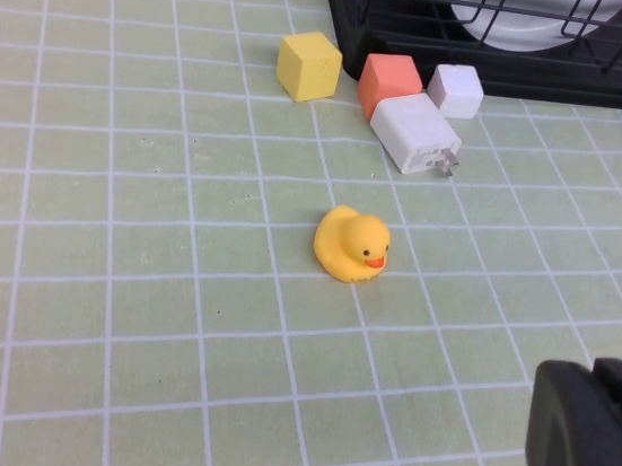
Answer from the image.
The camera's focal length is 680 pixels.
### Gust hitting the white charger block @ column 419, row 139 on its centre-facing side: would it move right or left in the photo? Format: JSON
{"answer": "right"}

### If the photo is flipped horizontally, on which side of the yellow duck would the small white cube @ column 454, row 87 appear: right or left? Format: JSON
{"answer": "left"}

### Using only one horizontal arrow key, which one, left or right, walks a crosshair from the small white cube @ column 454, row 87 onto the yellow duck? Format: JSON
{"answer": "left"}

